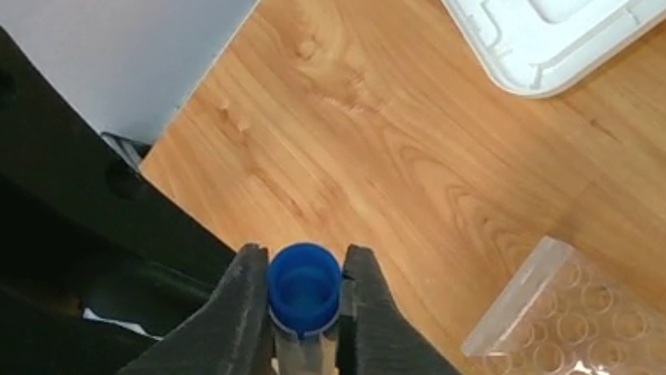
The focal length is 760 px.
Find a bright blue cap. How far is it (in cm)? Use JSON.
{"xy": [305, 266], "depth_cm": 12.5}
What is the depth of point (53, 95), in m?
0.138
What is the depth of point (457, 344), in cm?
43.1
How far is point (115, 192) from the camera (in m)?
0.150
